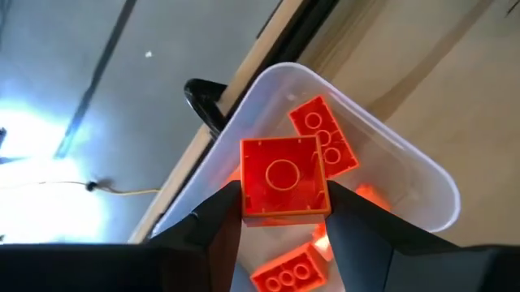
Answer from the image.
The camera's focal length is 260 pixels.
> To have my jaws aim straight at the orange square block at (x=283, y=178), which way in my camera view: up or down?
up
